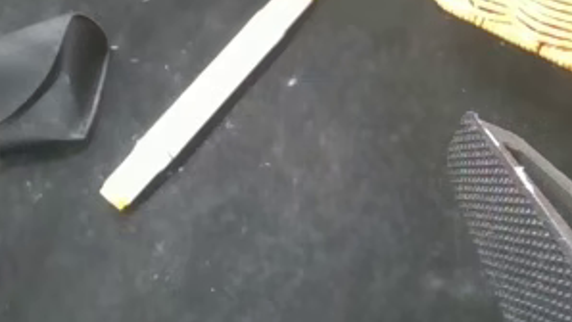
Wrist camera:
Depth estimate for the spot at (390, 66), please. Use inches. roughly 11.9in
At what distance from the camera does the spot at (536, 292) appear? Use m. roughly 0.094m
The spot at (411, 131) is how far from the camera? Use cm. roughly 28.3cm
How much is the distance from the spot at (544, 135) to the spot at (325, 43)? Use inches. roughly 4.3in
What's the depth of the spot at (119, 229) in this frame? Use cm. roughly 29.8cm
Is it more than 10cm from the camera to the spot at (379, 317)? yep
